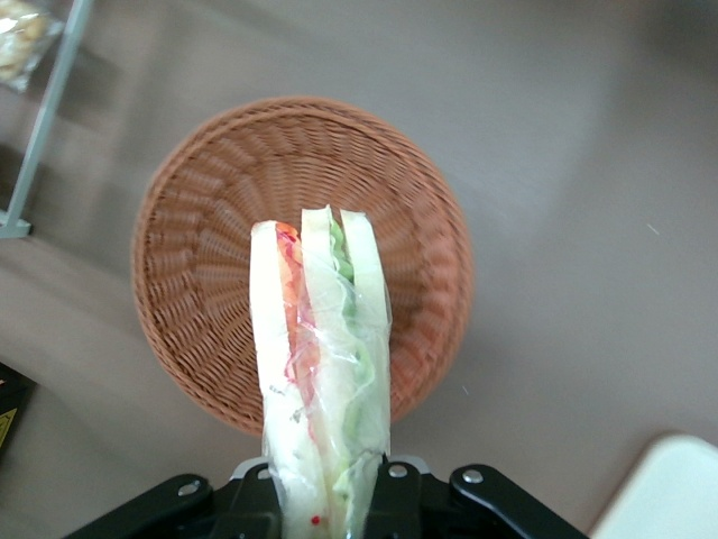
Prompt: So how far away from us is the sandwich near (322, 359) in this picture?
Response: 12.6 cm

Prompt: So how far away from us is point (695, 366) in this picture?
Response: 39.4 cm

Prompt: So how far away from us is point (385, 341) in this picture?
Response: 13.5 cm

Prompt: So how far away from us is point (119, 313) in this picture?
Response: 44.4 cm

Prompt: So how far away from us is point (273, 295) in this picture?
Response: 13.9 cm

